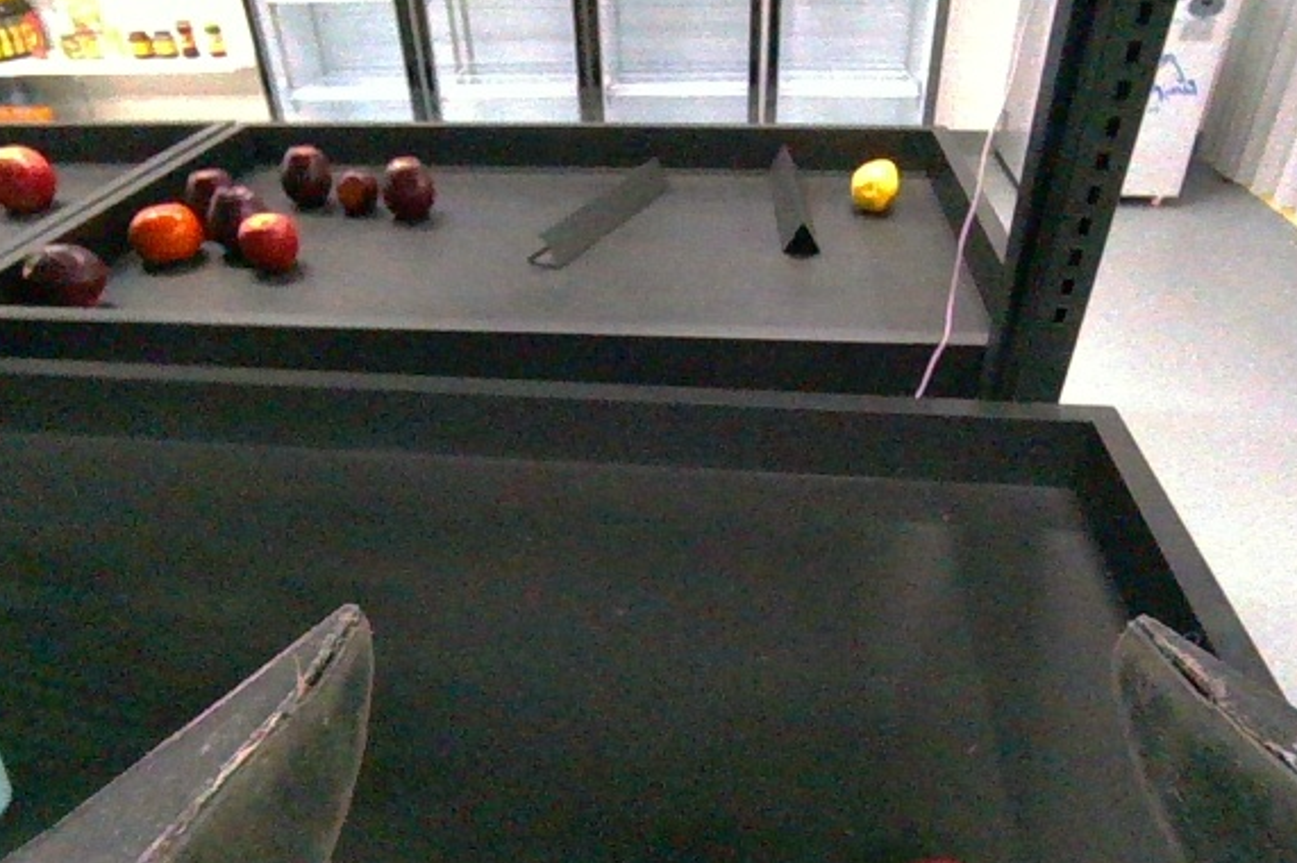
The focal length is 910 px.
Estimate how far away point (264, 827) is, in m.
0.077
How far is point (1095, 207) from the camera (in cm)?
68.3
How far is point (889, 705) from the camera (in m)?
0.598
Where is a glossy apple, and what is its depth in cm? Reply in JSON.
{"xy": [266, 237], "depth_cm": 117.0}
